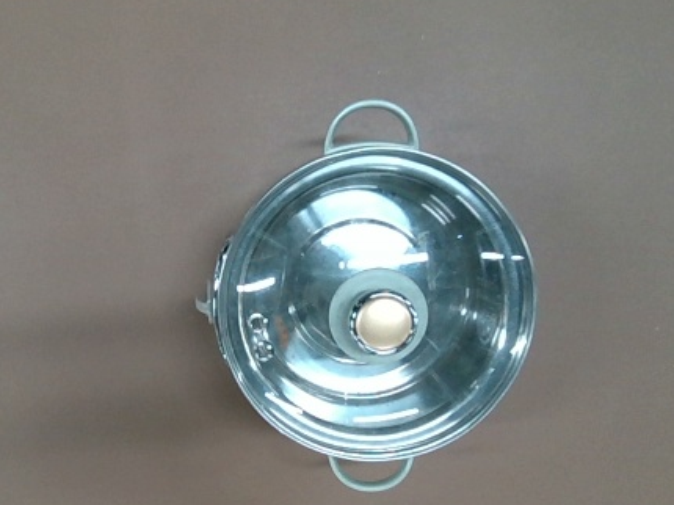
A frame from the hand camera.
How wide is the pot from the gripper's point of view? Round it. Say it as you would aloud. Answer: Twenty-four centimetres.
